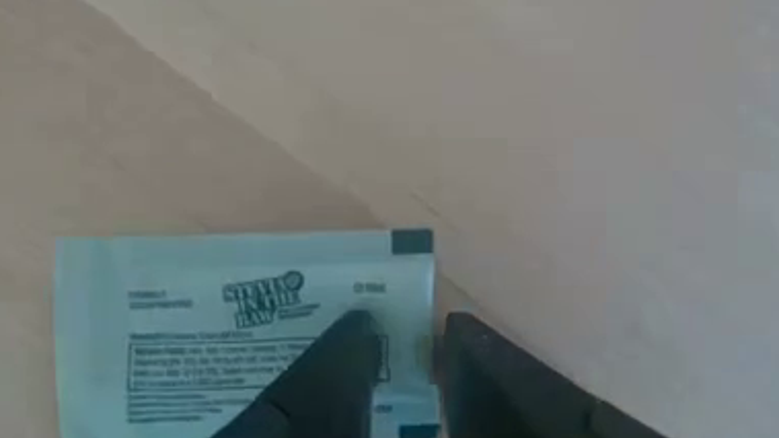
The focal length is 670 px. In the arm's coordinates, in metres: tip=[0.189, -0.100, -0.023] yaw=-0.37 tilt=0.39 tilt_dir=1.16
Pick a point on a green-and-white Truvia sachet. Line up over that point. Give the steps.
Green-and-white Truvia sachet: pixel (190, 313)
Where the gripper would land: (403, 355)
Gap right in the picture: about -0.034 m
Gap up in the picture: about 0.007 m
Picture right, in the arm's axes = (cos(yaw), sin(yaw)) = (cos(-0.37), sin(-0.37)) = (0.932, -0.362)
Picture up, in the arm's axes = (-sin(yaw), cos(yaw)) = (0.362, 0.932)
Move = gap right * picture right + gap up * picture up = -0.034 * (0.932, -0.362) + 0.007 * (0.362, 0.932) = (-0.029, 0.019) m
New position = tip + move = (0.189, -0.100) + (-0.029, 0.019) = (0.160, -0.081) m
Distance to move = sqrt((-0.029)^2 + 0.019^2) = 0.035 m
Lined up before the move (within 0.02 m)? 0.035 >= 0.02, so no
